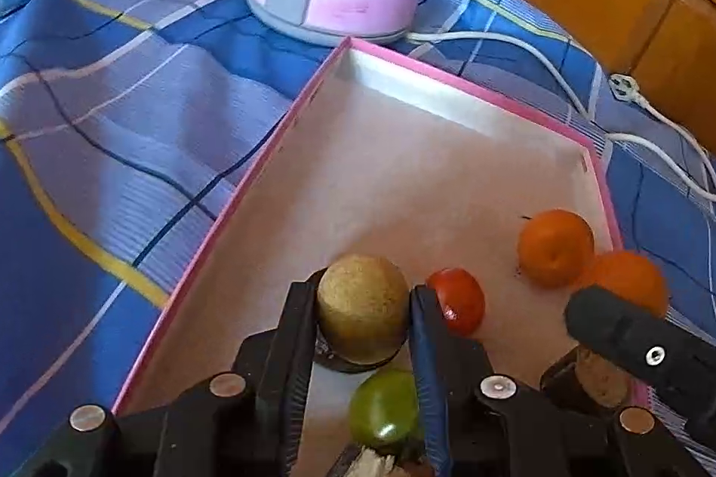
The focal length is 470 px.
Question: Does a 0.06 meters opening suffice to grasp the brown round fruit at <361, 308> across its width?
Answer: Yes.

Question: Which has the lower depth value, the green fruit at <385, 407> or the brown round fruit at <361, 308>?
Answer: The brown round fruit.

